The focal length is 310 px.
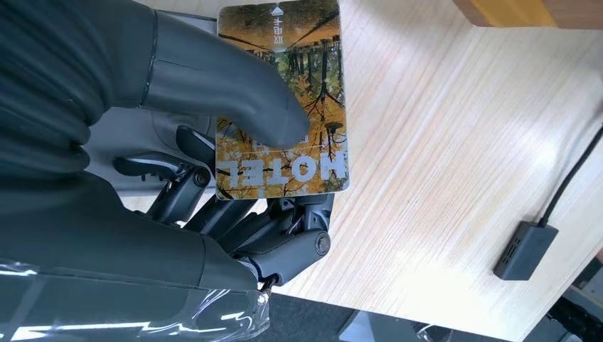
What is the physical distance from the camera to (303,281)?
248mm

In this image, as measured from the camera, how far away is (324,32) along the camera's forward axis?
11.7cm
